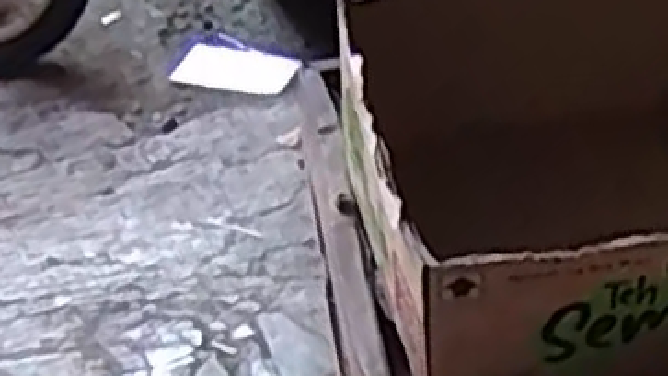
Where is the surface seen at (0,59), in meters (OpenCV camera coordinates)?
(-0.690, -0.265, 2.605)

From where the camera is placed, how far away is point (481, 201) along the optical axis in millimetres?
846

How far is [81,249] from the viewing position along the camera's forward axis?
6.541 ft

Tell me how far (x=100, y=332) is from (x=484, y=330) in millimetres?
1306

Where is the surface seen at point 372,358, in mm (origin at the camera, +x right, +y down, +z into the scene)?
(22, 97, 678)

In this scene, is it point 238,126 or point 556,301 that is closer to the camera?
point 556,301

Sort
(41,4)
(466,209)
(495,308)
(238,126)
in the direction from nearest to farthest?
(495,308)
(466,209)
(238,126)
(41,4)

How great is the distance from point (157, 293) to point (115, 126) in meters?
0.546

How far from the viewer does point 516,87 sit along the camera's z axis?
0.808m

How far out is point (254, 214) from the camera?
6.713 ft

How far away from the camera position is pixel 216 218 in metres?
2.036

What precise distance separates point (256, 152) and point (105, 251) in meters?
0.375

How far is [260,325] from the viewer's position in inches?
70.97

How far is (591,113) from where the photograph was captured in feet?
2.738

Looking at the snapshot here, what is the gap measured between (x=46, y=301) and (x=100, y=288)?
0.082m

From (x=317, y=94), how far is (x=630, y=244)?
0.391 metres

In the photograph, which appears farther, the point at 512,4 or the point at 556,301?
the point at 512,4

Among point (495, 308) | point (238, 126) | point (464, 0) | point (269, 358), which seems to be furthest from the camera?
point (238, 126)

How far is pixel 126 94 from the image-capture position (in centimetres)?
243.5

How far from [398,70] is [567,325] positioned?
23.2 centimetres

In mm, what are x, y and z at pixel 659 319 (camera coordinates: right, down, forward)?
(173, 70, 618)

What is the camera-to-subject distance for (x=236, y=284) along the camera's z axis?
1.887 meters

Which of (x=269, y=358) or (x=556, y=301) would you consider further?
(x=269, y=358)
